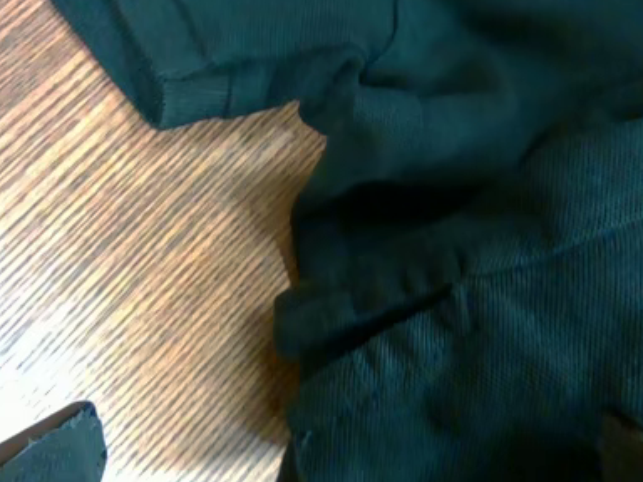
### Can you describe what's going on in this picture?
A dark, bluish-green piece of fabric, apparently a garment, lies crumpled on a surface with a striped wood grain. Seams and folds are visible in the cloth, and bright light reflects off the surface on the left. Dark gripper tips poke into view at the bottom corners.

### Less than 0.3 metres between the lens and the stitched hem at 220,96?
yep

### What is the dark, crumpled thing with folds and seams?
A piece of fabric, likely a garment

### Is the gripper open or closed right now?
The gripper looks open, with its tips spread wide apart.

